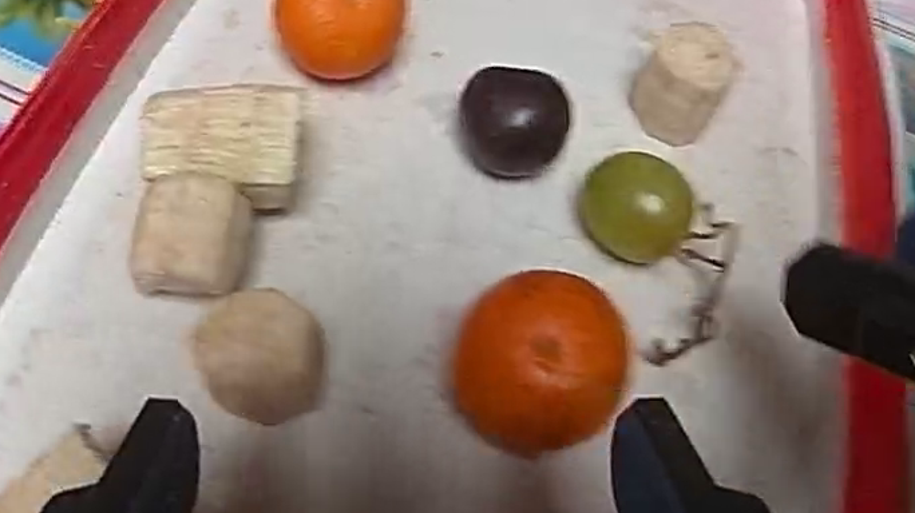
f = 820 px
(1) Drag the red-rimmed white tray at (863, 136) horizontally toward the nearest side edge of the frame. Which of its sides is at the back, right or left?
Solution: left
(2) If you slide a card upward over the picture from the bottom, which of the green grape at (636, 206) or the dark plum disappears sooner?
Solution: the green grape
